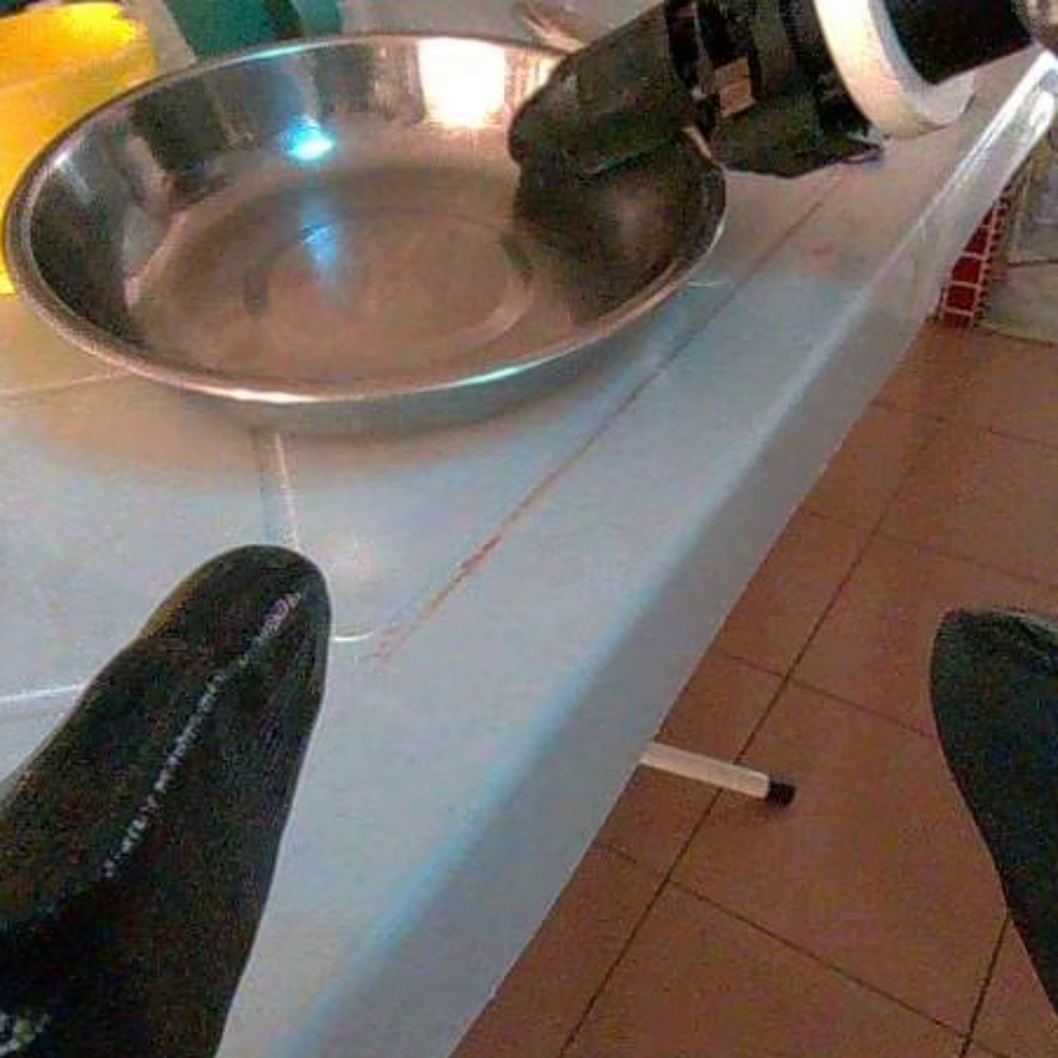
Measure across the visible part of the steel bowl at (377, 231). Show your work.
Actual span ~ 17.2 cm
Opposite edges: (11, 265), (724, 200)
Apparent span = sqrt((724 - 11)**2 + (265 - 200)**2) = 716 px
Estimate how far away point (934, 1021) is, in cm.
81.3
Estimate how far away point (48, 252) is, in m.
0.235
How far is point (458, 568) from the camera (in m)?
0.177
